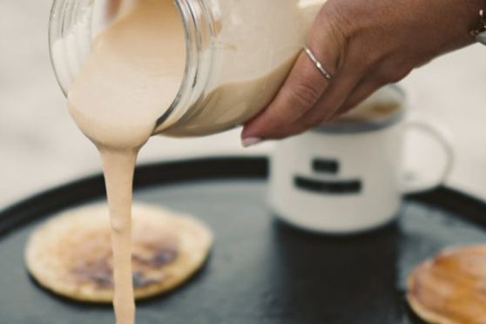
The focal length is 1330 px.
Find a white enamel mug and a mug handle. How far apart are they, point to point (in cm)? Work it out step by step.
White enamel mug: pixel (353, 169), depth: about 79.5 cm
Mug handle: pixel (447, 149), depth: about 82.5 cm
Gap across the image: about 6.3 cm
Depth gap = 82.5 - 79.5 = 3.0 cm
Total distance = sqrt(gap across the image^2 + depth gap^2) = sqrt(6.3^2 + 3.0^2) = 7.0 cm
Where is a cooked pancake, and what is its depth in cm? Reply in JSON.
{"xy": [90, 253], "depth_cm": 80.7}
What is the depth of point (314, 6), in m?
0.674
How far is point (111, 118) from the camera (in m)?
0.652
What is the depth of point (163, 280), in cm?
77.0
